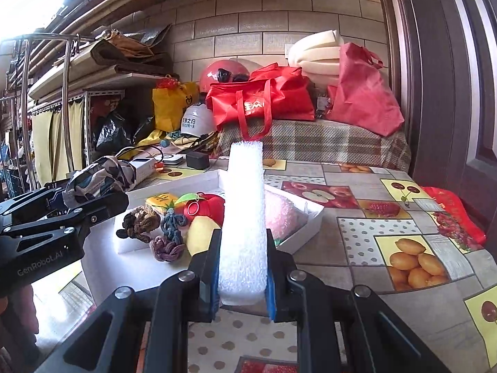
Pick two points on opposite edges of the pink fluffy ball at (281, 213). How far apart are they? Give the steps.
Actual span ≈ 4.9 cm
Endpoints: (281, 195), (282, 240)
Span in the image = sqrt((282 - 281)^2 + (240 - 195)^2) = 45 px
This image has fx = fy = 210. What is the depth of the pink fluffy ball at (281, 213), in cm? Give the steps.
Depth = focal length * actual span / span in the image = 210 * 4.9 / 45 = 22.9 cm
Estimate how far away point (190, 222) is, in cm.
27.0
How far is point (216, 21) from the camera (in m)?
0.973
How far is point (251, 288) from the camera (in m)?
0.075
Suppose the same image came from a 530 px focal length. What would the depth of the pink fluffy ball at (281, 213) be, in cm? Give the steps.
Depth = focal length * actual span / span in the image = 530 * 4.9 / 45 = 57.7 cm
